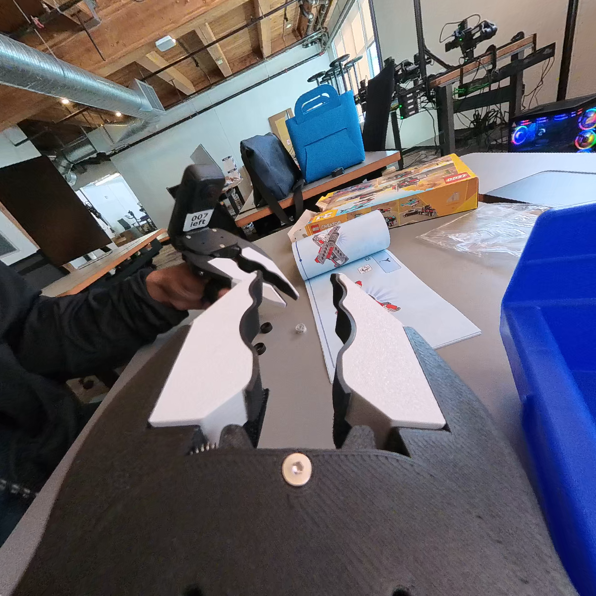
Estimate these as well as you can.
> Please report the distance between the lens and the spot at pixel (174,224). (in centimeters) Number only.
30.9
> When you look at this picture and think about how far things are from the camera, which would you say is nearer, the yellow Lego box @ (403,196) or the spot at pixel (406,402)?
spot at pixel (406,402)
> Work out how far the spot at pixel (318,88) is from the camera's viewpoint. (in centimeters) Number only.
97.2
> Tell me by how much the spot at pixel (32,95) is farther from the camera than the spot at pixel (353,160). (in centimeters) Number only.
251.1
> How much farther into the scene does the spot at pixel (406,275) lie than the spot at pixel (166,487), in centimeters? Number only.
24.9
> Estimate how far the spot at pixel (353,160) lies from the yellow Lego box @ (403,196) in the physical scene. (in centimeters) Number only.
85.5
